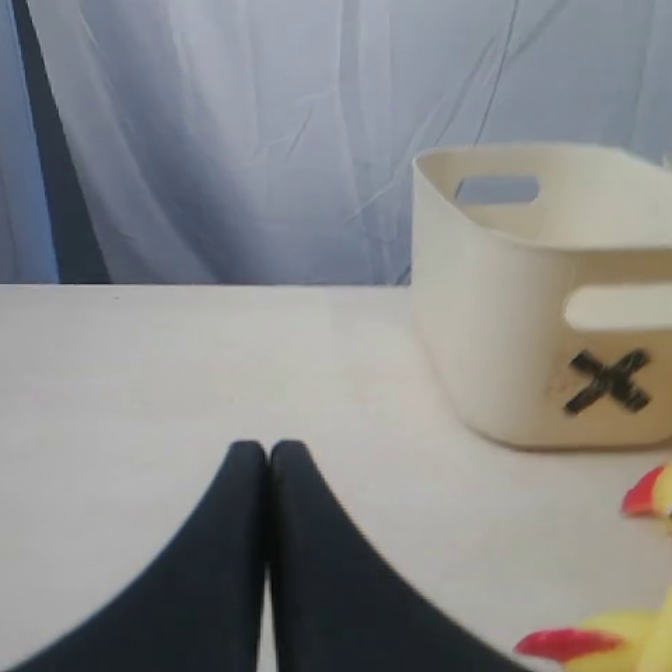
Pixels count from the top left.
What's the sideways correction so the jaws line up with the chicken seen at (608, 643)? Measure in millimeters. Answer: right: 132 millimeters
